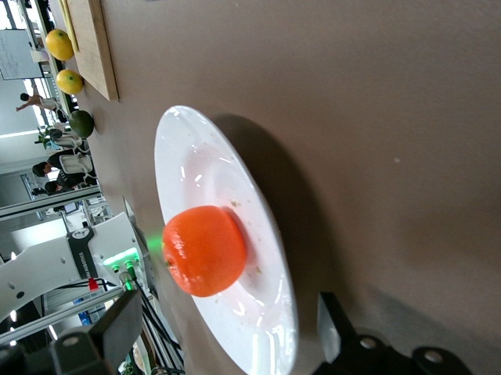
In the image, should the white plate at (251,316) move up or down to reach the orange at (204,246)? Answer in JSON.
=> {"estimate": "up"}
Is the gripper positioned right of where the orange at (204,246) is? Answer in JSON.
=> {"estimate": true}
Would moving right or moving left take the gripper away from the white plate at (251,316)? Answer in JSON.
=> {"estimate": "left"}
